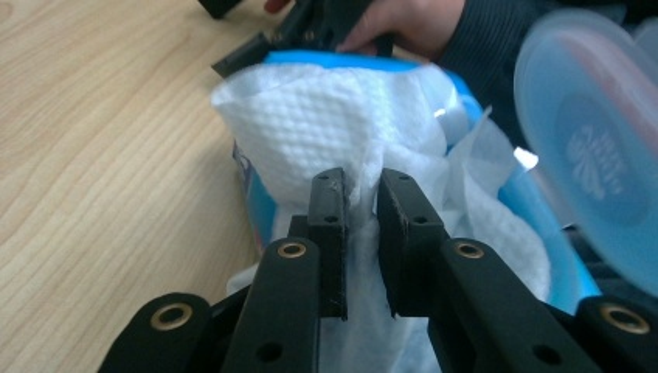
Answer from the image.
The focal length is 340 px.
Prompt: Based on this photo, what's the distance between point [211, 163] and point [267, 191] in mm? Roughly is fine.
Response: 77 millimeters

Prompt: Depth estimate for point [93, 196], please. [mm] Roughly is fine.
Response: 160 millimeters

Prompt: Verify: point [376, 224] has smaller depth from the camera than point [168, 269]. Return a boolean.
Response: True

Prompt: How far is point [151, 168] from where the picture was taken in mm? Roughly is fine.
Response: 177 millimeters

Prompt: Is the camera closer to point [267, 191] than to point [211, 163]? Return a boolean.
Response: True

